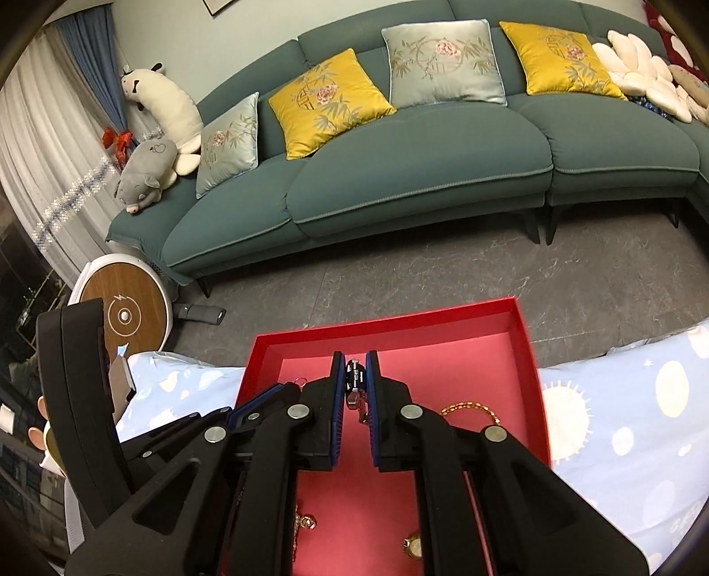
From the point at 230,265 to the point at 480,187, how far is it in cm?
86.3

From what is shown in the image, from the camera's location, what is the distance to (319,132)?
0.836 m

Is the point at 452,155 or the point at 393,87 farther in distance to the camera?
the point at 393,87

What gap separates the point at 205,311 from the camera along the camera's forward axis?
43.21 inches

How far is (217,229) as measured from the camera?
818 mm

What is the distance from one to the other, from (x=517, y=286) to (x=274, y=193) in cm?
74.2

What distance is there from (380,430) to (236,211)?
0.864 meters

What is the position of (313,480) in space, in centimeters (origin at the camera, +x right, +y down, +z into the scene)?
(-3.5, 16.3, 18.7)

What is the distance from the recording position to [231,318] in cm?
104.9

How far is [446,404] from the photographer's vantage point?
19.5 cm

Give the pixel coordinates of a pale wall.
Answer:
(168,40)

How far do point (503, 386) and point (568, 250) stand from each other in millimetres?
738

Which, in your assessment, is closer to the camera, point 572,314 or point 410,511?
point 410,511

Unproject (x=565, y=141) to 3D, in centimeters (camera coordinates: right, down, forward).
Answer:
(49.7, -34.6, 43.0)

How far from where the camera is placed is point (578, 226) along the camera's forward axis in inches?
26.76

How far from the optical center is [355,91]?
78.8 cm

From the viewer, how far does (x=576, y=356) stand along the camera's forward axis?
0.466 metres

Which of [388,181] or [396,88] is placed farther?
[396,88]
